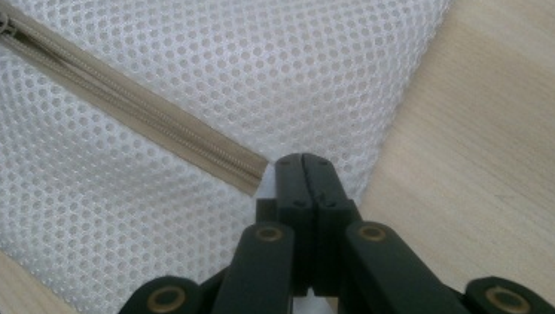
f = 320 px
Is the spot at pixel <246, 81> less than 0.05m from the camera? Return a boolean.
False
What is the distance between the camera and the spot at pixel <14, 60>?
0.106m
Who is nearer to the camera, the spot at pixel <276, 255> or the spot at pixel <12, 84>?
The spot at pixel <276, 255>
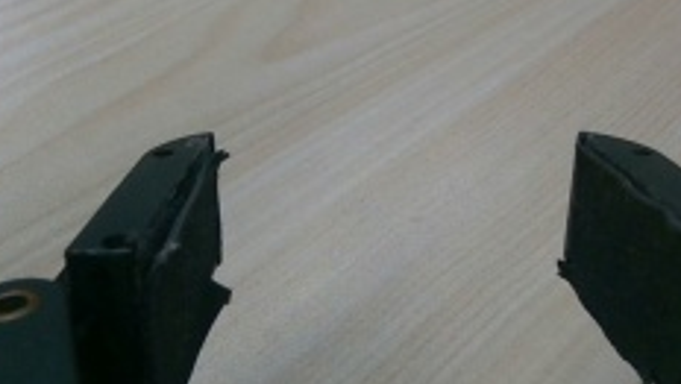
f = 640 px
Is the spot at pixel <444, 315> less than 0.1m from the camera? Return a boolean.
False
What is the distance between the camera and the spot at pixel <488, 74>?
0.208m
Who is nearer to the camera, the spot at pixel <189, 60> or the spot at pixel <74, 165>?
The spot at pixel <74, 165>
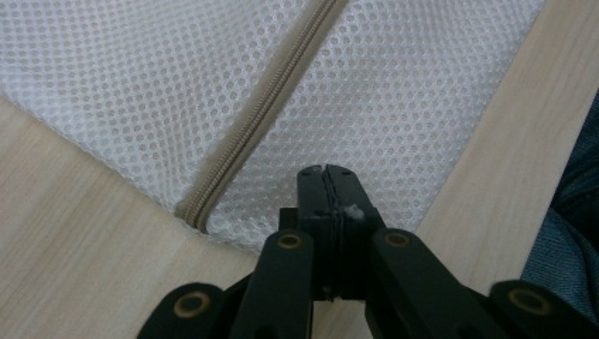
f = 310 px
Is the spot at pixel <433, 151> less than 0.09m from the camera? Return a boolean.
False
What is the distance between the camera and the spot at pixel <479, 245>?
0.128m
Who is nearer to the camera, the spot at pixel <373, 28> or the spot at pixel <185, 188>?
The spot at pixel <185, 188>
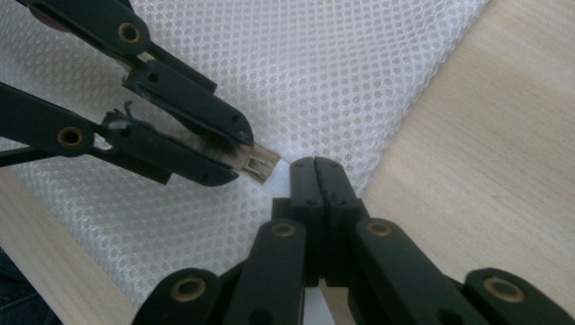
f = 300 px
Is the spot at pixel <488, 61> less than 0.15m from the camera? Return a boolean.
True
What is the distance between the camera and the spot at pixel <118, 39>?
0.087m
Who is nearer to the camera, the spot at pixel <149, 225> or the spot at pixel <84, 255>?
The spot at pixel <149, 225>
